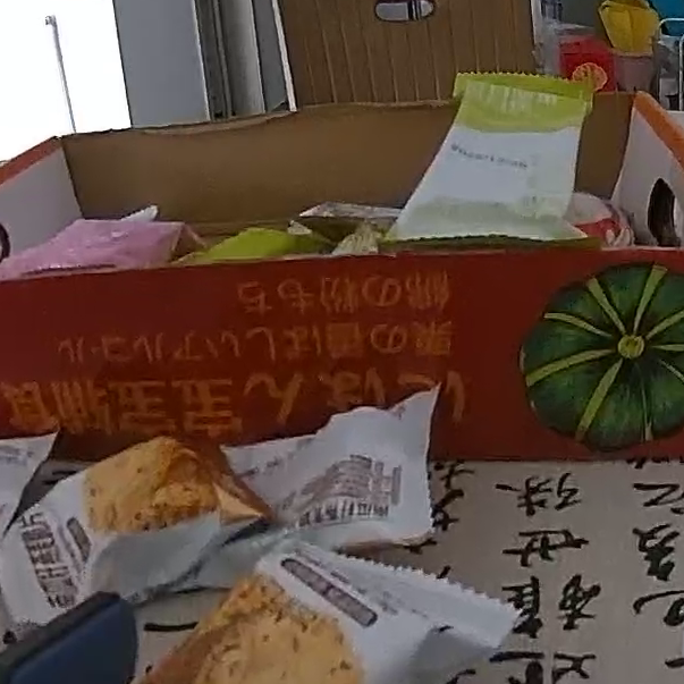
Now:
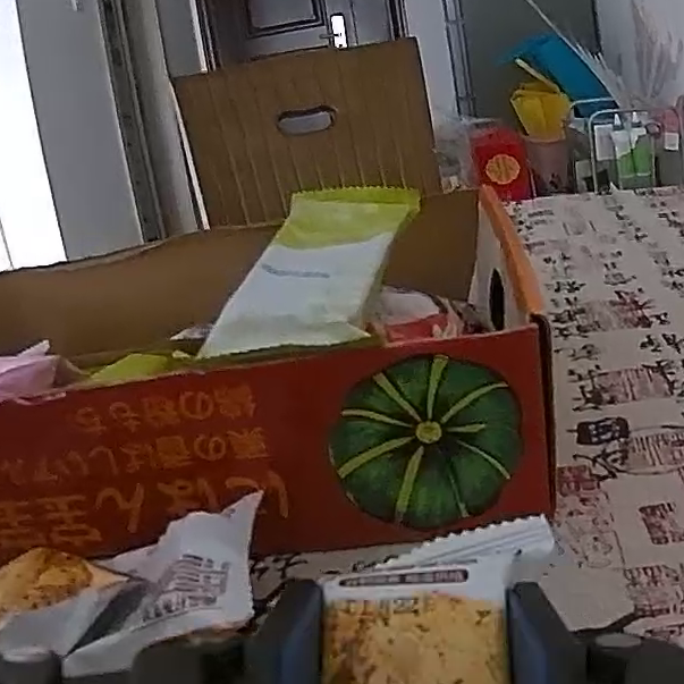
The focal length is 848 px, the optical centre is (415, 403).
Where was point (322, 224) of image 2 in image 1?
[501, 109]
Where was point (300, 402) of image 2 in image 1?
[499, 299]
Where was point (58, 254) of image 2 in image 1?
[124, 124]
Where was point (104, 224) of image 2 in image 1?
[173, 95]
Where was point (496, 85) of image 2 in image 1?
out of view
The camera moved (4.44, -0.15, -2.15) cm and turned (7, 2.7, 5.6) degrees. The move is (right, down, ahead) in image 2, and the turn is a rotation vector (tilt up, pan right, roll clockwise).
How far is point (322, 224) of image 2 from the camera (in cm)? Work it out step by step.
Match in image 1: (501, 109)
Lens distortion: too large to triangulate
Depth ≈ 32.2 cm
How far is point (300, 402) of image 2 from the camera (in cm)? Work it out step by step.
Match in image 1: (499, 299)
Lens distortion: small
Corrected for the turn = (499, 299) rotated by (-7, -2.7, -5.6) degrees = (453, 397)
Parallax in x = 453 − 300 = 153 px
Pixels from centre = 453 − 415 = 38 px
Depth = (focal length × move right − pixels from centre × move ahead) / parallax = (848 × 4.44 − 38 × (-2.15)) / 153 = (3765.12 − (-81.7)) / 153 = 3846.82 / 153 = 25.1 cm
